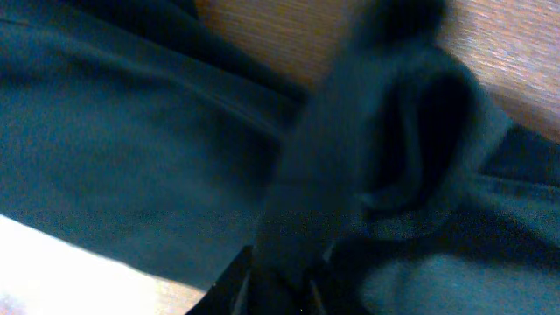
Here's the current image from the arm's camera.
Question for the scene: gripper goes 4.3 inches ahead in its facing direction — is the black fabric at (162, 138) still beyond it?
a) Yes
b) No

b

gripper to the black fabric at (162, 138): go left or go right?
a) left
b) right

a

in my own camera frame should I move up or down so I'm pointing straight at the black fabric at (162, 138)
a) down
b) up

b

